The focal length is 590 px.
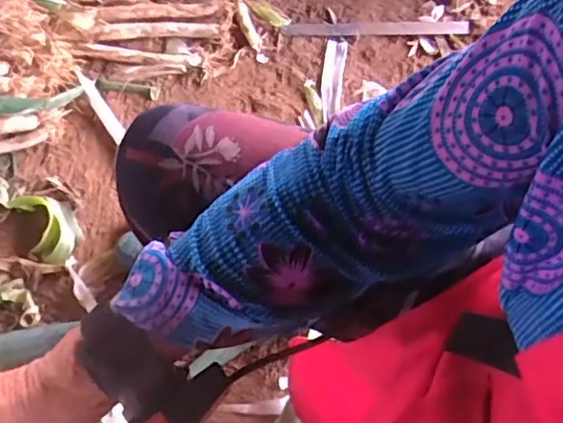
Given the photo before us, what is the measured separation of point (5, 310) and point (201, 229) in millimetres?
593

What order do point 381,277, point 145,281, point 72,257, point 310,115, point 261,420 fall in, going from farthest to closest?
point 310,115 → point 72,257 → point 261,420 → point 381,277 → point 145,281

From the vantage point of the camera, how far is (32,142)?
94.3cm

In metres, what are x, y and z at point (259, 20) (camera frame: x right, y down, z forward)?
(-0.040, -0.349, 1.068)

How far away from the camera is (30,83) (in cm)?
92.0

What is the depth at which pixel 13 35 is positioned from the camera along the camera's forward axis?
0.923 m

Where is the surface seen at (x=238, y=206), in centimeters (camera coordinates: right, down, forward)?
(-2.6, -0.3, 36.0)

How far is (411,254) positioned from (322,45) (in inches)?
29.21

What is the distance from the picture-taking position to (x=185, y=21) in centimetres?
105.2

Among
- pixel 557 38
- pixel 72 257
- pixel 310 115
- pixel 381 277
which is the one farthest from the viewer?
pixel 310 115

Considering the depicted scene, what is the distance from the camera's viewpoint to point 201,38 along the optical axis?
104.8 cm

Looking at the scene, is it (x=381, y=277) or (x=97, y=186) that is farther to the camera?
(x=97, y=186)

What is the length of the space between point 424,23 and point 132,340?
90.0 centimetres

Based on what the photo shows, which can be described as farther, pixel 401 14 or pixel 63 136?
pixel 401 14

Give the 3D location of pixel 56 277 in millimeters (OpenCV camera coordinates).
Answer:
(-321, 94, 874)

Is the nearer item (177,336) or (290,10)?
(177,336)

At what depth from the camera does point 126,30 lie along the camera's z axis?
1.041 metres

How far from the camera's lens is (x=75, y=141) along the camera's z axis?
966 millimetres

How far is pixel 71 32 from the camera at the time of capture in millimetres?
1023

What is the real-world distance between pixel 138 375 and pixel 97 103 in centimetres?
74.3

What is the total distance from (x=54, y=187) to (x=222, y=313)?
2.166 feet

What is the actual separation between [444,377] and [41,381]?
0.253 metres

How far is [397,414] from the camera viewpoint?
0.457 meters
